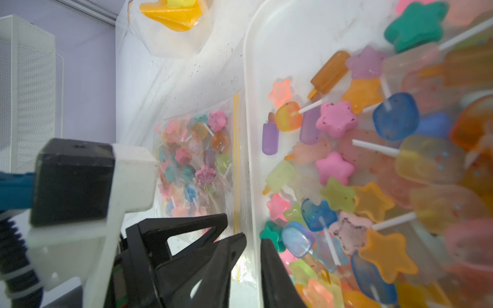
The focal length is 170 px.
Q: Is the gripper lined up with the ziploc bag seen at <201, 143> to within 30 millimeters?
A: Nope.
Q: Is the gripper lined up with the white tray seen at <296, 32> to within 50 millimeters?
A: Nope.
Q: find the forward offset of the white tray from the fingertips along the gripper's pointing direction
I need it in mm. No need to be exact.
A: Approximately 105 millimeters.
Q: How far is it, along the gripper's heading, from the fingertips to the ziploc bag seen at <201, 143> (mm)? No need to be exact.
A: Approximately 138 millimeters.
